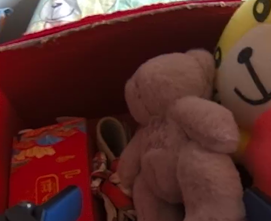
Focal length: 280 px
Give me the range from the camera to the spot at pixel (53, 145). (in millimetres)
249 millimetres.

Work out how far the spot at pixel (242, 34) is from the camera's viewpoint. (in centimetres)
17.7 centimetres.

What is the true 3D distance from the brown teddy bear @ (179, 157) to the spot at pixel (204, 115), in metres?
0.029 metres.

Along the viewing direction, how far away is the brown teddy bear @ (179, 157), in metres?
0.164 metres.

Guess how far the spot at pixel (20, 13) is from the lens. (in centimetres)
64.6 centimetres.

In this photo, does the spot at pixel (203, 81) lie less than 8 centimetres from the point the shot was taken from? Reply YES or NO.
NO.

